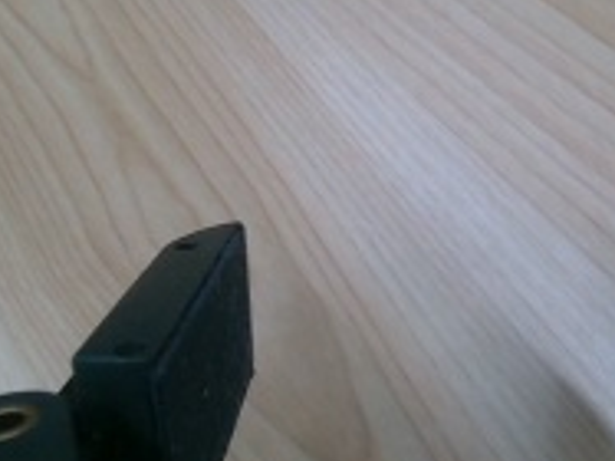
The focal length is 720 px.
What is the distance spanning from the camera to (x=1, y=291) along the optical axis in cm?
14.0

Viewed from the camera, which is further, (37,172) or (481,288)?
(37,172)

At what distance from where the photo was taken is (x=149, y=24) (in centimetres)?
17.0

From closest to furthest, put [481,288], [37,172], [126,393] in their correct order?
[126,393], [481,288], [37,172]

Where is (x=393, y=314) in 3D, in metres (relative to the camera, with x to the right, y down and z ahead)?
(0.016, 0.015, 0.130)

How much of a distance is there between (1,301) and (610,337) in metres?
0.11

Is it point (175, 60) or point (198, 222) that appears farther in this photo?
point (175, 60)

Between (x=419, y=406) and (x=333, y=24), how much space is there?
0.09 m

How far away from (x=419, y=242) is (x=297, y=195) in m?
0.03

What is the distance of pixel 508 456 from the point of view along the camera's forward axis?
0.12m

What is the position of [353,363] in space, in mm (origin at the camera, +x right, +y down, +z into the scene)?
(8, 23, 126)

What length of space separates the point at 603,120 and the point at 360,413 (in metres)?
0.08

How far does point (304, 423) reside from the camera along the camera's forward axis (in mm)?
122

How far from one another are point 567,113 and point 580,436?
0.07m

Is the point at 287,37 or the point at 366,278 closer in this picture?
the point at 366,278

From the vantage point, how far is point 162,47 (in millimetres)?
166

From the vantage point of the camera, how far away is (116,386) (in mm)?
67

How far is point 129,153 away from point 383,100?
54 millimetres

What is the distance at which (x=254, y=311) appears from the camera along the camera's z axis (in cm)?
13.2

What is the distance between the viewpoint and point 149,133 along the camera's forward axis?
0.15 m

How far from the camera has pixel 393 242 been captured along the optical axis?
137 millimetres

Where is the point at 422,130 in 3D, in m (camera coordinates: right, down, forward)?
(0.024, -0.021, 0.148)

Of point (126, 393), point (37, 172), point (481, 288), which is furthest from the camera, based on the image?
point (37, 172)
